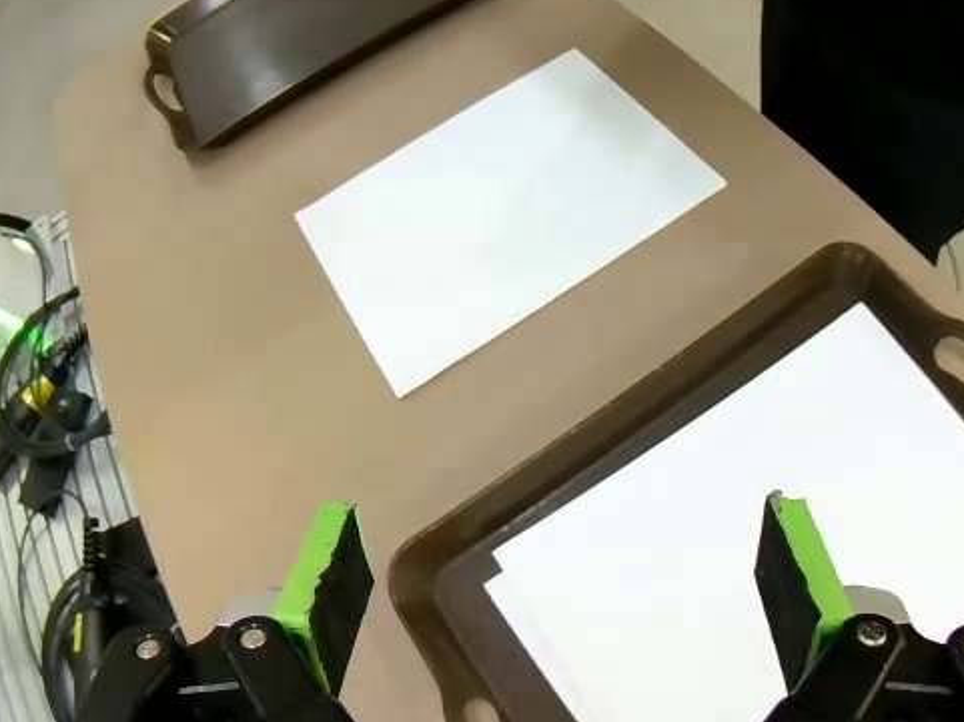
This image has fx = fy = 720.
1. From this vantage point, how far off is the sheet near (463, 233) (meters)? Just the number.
0.559
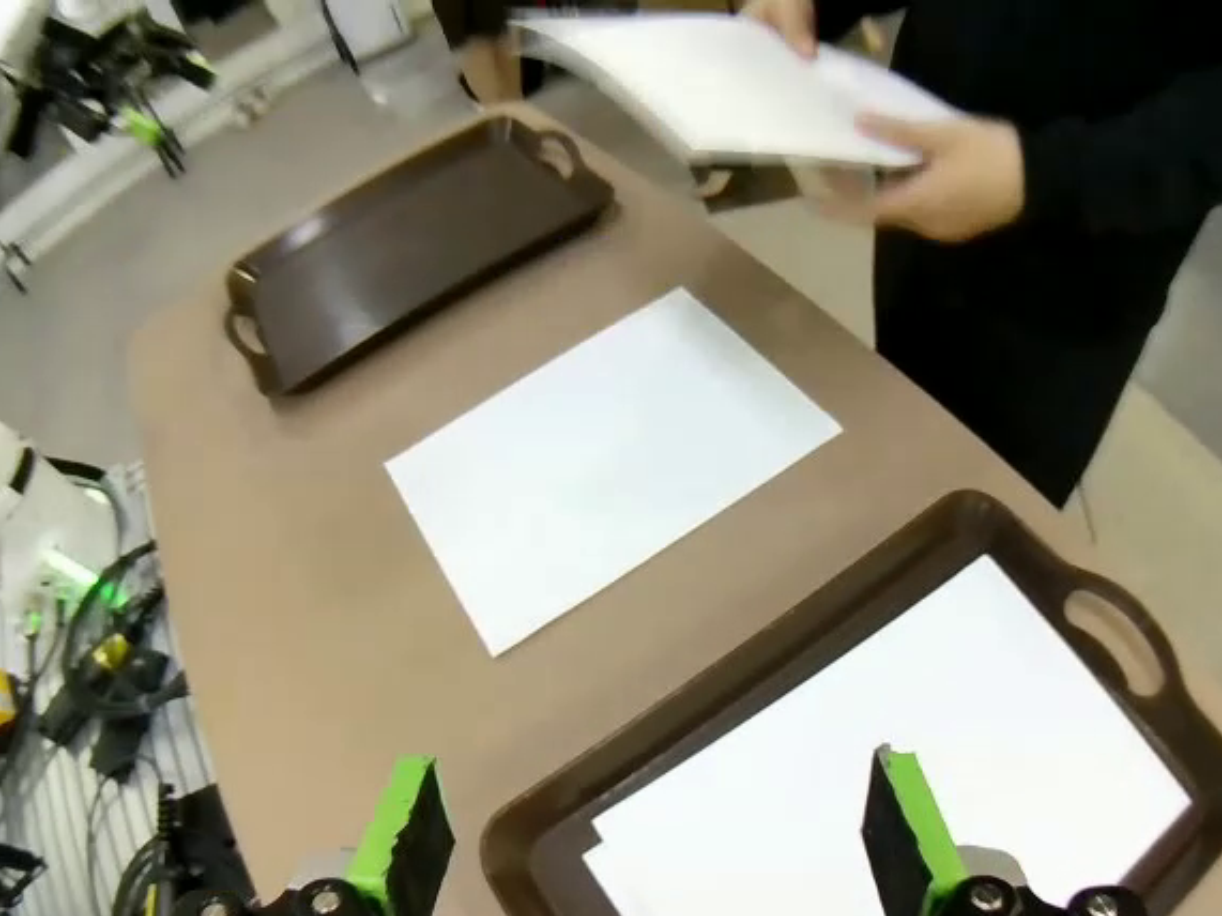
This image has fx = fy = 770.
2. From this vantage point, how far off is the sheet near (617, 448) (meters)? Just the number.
0.572
